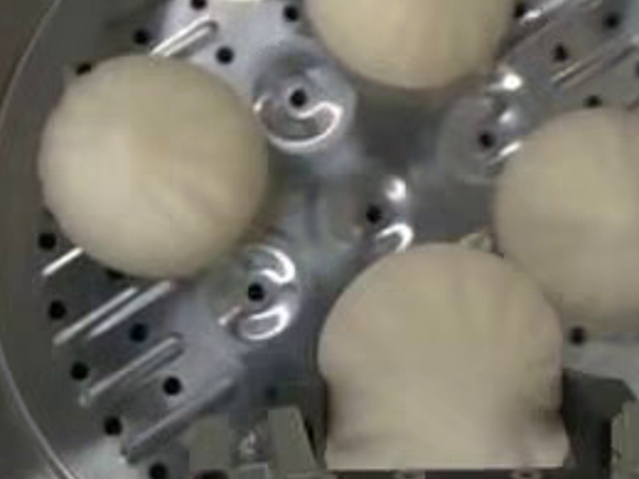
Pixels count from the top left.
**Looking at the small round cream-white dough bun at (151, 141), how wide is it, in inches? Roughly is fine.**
It's about 3 in across.

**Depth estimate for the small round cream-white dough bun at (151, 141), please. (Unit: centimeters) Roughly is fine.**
About 25 cm.

